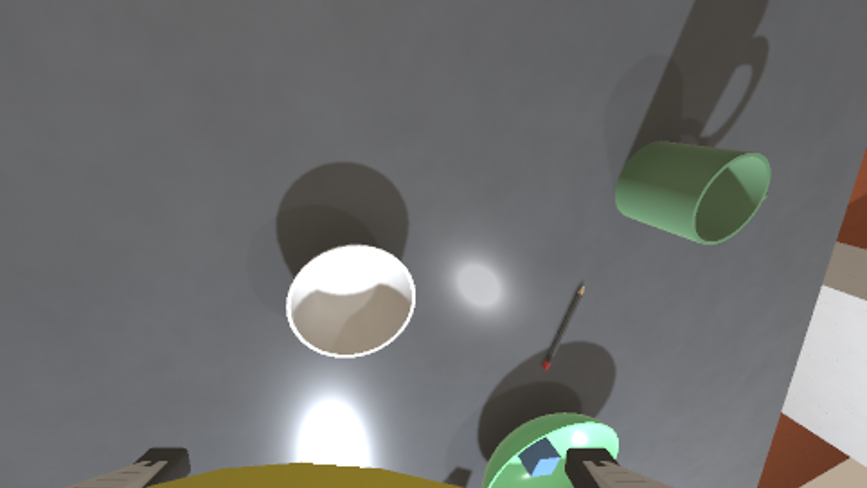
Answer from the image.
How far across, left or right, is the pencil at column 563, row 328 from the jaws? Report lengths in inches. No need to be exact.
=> Right: 7 inches
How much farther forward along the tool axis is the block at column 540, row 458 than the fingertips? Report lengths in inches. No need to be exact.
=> About 13 inches
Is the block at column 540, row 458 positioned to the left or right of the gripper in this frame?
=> Right
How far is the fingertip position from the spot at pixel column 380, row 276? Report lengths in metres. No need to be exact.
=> About 0.22 metres
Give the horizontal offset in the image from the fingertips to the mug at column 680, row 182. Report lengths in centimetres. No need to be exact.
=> Right: 22 centimetres
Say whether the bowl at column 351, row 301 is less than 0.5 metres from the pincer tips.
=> Yes
